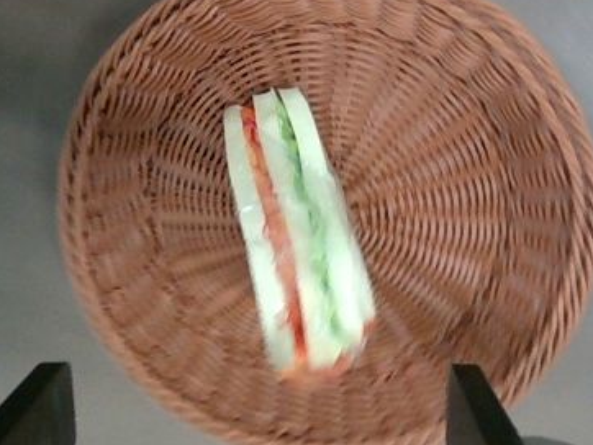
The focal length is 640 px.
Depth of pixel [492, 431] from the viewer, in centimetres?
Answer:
~11.8 centimetres.
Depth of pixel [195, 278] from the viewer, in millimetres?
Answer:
~409 millimetres.
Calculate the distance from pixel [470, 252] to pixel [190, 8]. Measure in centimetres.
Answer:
~21.1 centimetres.
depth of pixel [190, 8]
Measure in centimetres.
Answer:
~31.3 centimetres.
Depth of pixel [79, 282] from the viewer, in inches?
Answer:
~14.7 inches.
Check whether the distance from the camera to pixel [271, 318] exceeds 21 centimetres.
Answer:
Yes.
